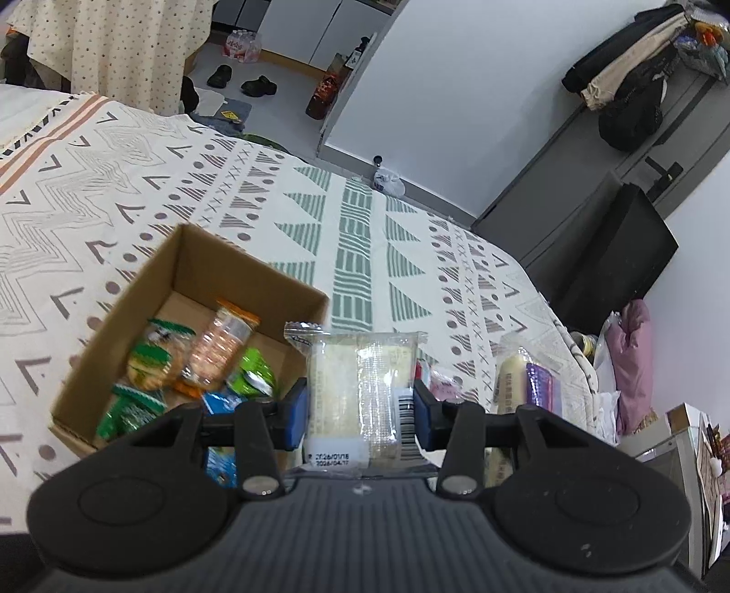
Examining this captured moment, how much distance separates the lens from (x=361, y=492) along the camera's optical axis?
2.30 inches

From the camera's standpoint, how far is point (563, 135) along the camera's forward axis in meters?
1.263

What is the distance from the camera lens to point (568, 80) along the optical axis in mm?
1010

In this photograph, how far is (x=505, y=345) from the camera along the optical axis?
53.6 centimetres

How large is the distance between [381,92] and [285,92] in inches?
34.08

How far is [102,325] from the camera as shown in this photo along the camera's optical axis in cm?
18.0

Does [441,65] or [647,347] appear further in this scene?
[441,65]

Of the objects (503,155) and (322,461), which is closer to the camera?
(322,461)

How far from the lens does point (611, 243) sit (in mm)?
618

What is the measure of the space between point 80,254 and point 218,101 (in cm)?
154.4

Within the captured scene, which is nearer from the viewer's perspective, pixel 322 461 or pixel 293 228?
pixel 322 461

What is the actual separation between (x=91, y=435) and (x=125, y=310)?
0.359ft

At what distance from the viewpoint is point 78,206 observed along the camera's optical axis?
0.319m

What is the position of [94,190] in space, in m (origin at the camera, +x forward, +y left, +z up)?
(0.344, 0.370, 0.158)

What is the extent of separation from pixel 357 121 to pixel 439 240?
104.0cm

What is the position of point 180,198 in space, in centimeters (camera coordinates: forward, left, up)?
(41.9, 25.6, 15.1)

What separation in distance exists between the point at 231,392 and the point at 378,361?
176mm

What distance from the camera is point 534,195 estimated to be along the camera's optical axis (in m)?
1.384

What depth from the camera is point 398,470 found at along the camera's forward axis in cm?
12.2

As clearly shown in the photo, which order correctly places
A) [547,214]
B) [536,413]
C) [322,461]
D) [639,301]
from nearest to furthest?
1. [536,413]
2. [322,461]
3. [639,301]
4. [547,214]

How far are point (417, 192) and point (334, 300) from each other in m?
1.348

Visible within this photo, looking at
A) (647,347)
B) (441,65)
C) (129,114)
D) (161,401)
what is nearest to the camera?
(161,401)

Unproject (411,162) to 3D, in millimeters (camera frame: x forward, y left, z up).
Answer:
(1531, -248, 684)
